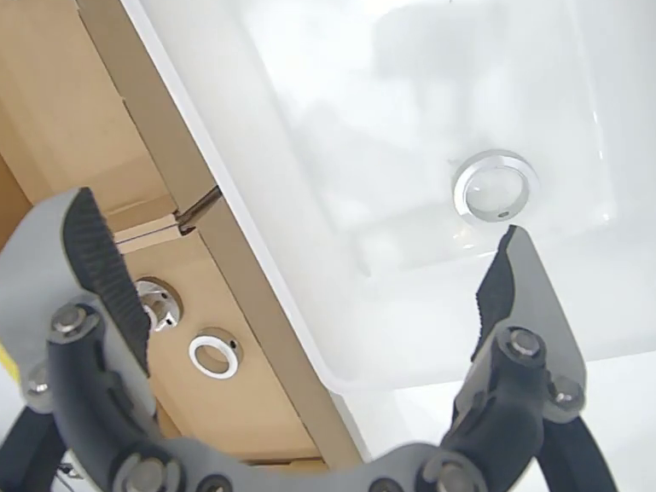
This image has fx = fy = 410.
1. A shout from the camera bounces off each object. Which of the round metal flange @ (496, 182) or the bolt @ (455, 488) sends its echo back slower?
the round metal flange
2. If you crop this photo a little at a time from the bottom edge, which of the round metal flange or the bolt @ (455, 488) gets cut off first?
the bolt
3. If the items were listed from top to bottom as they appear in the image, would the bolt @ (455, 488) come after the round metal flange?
yes
